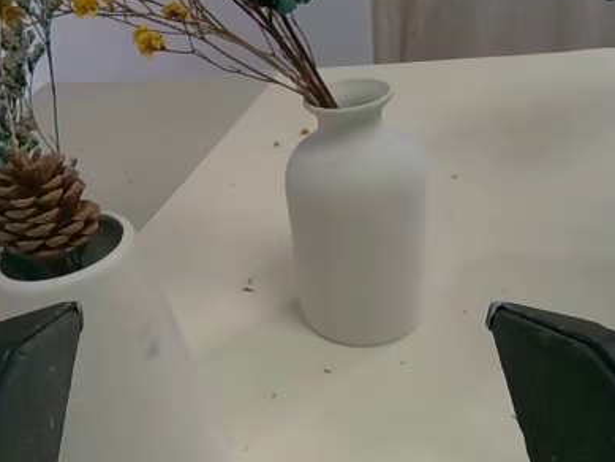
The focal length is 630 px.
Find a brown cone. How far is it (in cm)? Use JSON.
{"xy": [45, 220], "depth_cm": 21.1}
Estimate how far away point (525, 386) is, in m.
0.09
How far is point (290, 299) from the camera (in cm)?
41.1
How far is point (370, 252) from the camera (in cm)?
32.4
